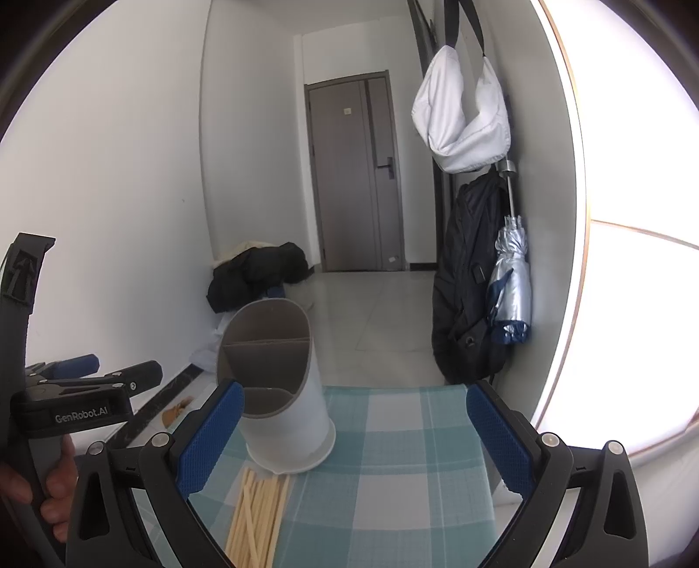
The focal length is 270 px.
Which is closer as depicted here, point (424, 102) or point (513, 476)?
point (513, 476)

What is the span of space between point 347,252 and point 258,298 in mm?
1531

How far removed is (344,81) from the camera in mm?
1986

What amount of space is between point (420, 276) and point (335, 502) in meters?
2.281

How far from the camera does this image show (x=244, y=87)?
131.5 centimetres

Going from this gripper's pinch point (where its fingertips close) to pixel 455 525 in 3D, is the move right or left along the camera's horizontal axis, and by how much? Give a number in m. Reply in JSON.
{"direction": "right", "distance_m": 0.093}

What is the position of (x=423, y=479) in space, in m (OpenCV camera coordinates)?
(0.072, 0.193, 0.243)

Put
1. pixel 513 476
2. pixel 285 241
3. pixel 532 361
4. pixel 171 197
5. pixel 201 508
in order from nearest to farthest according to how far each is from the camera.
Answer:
1. pixel 513 476
2. pixel 201 508
3. pixel 532 361
4. pixel 171 197
5. pixel 285 241

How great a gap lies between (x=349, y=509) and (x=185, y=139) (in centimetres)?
154.3

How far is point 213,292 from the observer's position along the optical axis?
3.828 feet

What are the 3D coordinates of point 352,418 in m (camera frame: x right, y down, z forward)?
(-0.007, 0.161, 0.353)

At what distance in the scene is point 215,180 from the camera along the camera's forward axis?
125.8cm

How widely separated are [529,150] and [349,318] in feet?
4.709

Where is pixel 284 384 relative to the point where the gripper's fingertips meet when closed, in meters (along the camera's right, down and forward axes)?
(-0.083, 0.055, 0.158)

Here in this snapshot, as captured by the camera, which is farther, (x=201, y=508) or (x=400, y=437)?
(x=400, y=437)

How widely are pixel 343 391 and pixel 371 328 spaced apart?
3.696ft

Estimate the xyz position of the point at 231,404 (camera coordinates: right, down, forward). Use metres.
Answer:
(-0.049, 0.039, 0.091)

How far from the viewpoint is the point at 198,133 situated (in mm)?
1050

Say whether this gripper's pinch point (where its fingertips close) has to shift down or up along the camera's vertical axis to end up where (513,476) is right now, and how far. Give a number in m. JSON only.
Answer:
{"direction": "down", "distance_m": 0.018}

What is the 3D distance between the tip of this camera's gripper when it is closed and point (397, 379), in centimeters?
100.9

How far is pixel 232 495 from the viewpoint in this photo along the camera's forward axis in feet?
0.739

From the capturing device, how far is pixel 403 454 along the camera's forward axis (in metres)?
0.282

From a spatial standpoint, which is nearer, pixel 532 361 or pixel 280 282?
pixel 532 361

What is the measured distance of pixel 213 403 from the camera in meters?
0.082

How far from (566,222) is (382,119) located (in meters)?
2.429

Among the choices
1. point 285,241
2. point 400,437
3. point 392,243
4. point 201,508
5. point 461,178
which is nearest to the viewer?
point 201,508

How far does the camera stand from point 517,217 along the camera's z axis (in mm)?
422
